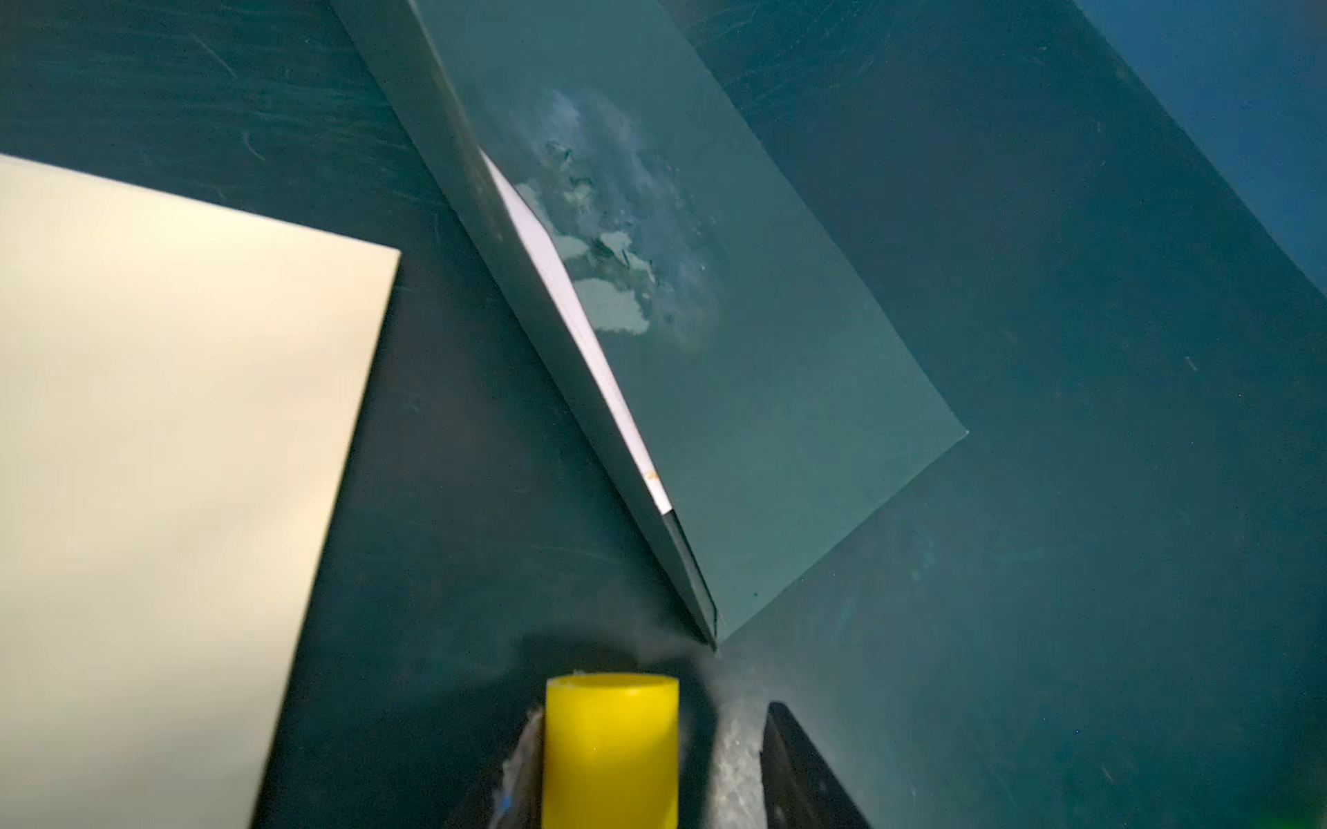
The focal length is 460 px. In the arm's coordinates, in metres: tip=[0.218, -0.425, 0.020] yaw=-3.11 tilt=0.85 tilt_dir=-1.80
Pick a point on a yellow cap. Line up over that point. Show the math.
Yellow cap: at (611, 745)
Going straight down, the gripper lands at: (657, 704)
Offset right in the image ≈ -0.011 m
Offset up in the image ≈ -0.004 m
Image right, in the arm's axes = (cos(yaw), sin(yaw)) = (cos(-3.11), sin(-3.11)) = (-1.000, -0.032)
Image up, in the arm's axes = (-sin(yaw), cos(yaw)) = (0.032, -1.000)
Move = offset right * image right + offset up * image up = -0.011 * (-1.000, -0.032) + (-0.004) * (0.032, -1.000) = (0.011, 0.004) m
Goal = tip + move = (0.218, -0.425) + (0.011, 0.004) = (0.229, -0.421) m
Length of the move = sqrt(0.011^2 + 0.004^2) = 0.012 m
Already lined up (within 0.02 m)? 0.012 < 0.02, so yes
